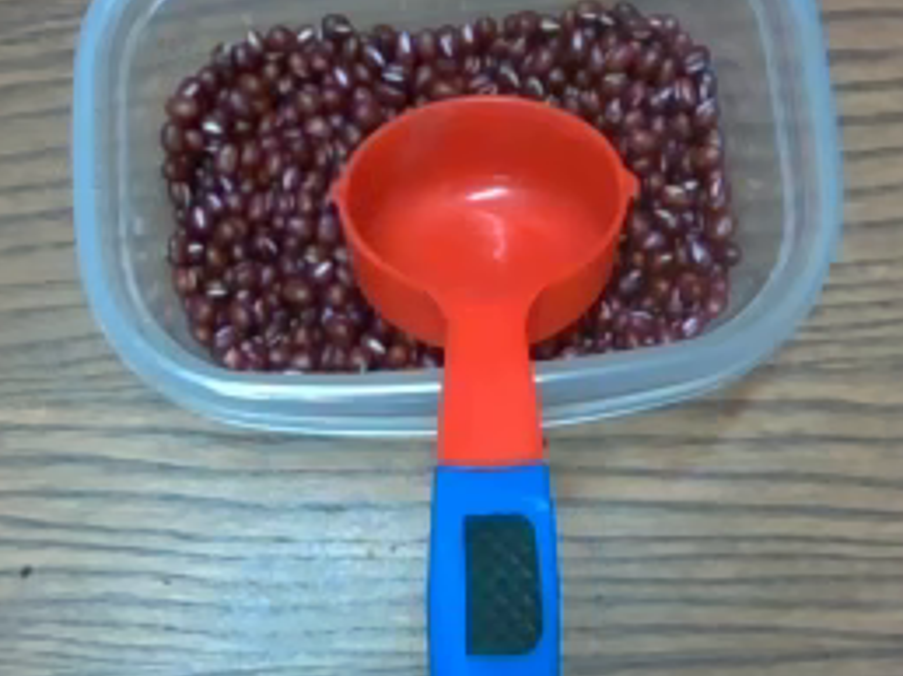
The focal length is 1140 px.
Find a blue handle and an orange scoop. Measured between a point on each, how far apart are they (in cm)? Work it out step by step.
Blue handle: pixel (495, 555), depth ≈ 20.2 cm
Orange scoop: pixel (488, 187), depth ≈ 28.3 cm
Gap in the image plane ≈ 8.3 cm
Depth gap = 28.3 − 20.2 = 8.1 cm
Total distance = √(gap in the image plane² + depth gap²) = √(8.3² + 8.1²) = 11.6 cm
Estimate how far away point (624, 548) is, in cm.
29.3
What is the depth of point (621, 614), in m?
0.291
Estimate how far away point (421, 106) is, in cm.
27.0
